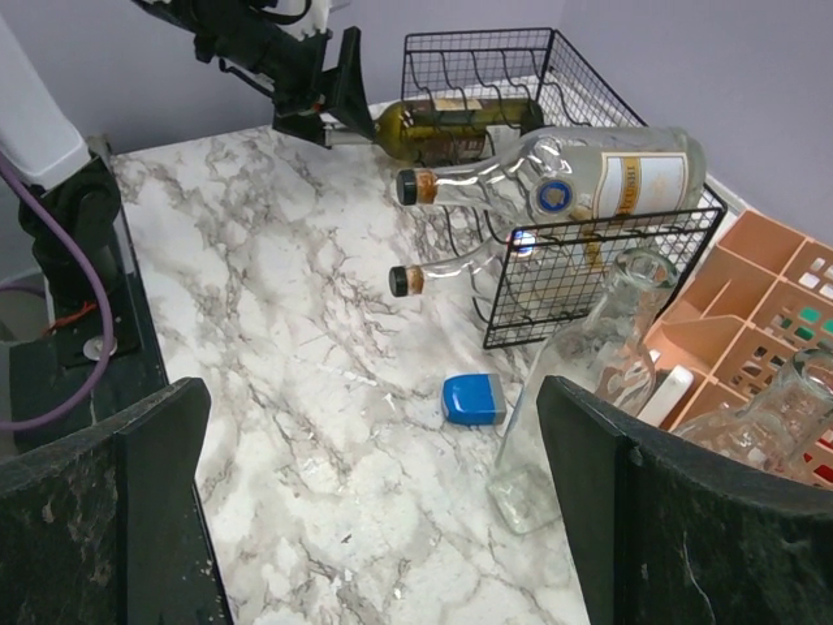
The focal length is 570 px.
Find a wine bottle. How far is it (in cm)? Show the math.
Position in the image: (581, 172)
Edge pixels: (397, 189), (704, 161)
Span in pixels = √((704 − 397)² + (189 − 161)²) = 308 px
Actual span ≈ 25.5 cm
Distance from the camera = focal length × actual span ÷ span in pixels = 570 × 25.5 ÷ 308 = 47.2 cm
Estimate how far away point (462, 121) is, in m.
0.695
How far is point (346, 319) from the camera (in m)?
0.569
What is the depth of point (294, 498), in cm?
44.5
